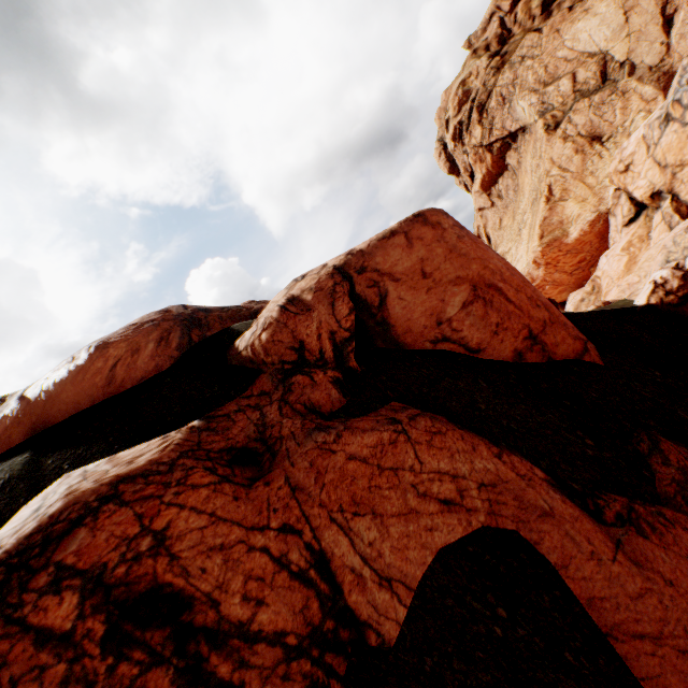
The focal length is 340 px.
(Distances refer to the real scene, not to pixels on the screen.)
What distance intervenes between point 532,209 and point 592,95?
7.95 metres

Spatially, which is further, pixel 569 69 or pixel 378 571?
pixel 569 69

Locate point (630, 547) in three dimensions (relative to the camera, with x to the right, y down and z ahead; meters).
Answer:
(3.52, 2.50, 4.22)

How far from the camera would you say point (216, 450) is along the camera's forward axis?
4754 millimetres

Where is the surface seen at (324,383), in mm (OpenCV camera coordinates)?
(-342, 675, 5914)

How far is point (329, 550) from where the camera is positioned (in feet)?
13.1

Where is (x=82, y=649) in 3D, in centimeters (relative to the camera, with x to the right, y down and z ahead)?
(-205, 239, 269)

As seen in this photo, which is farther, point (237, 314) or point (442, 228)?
point (237, 314)

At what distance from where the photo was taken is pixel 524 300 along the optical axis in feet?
23.3

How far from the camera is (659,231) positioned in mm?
17562

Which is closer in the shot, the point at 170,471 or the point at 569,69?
the point at 170,471

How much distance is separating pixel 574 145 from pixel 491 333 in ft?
89.3

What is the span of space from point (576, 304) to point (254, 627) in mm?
25720

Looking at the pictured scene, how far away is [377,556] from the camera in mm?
4043

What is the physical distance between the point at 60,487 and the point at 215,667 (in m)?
2.71

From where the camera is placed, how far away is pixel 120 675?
265 centimetres

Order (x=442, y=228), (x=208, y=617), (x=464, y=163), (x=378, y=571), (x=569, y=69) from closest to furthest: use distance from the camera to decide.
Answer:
1. (x=208, y=617)
2. (x=378, y=571)
3. (x=442, y=228)
4. (x=569, y=69)
5. (x=464, y=163)

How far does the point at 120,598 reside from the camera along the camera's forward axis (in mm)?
3018

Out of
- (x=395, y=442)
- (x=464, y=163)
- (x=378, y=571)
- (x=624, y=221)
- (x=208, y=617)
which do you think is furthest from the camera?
(x=464, y=163)

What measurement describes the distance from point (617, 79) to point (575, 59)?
3.87m

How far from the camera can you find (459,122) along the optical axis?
3431cm

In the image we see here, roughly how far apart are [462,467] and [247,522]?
2.89 meters

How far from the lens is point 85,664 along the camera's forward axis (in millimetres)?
2635
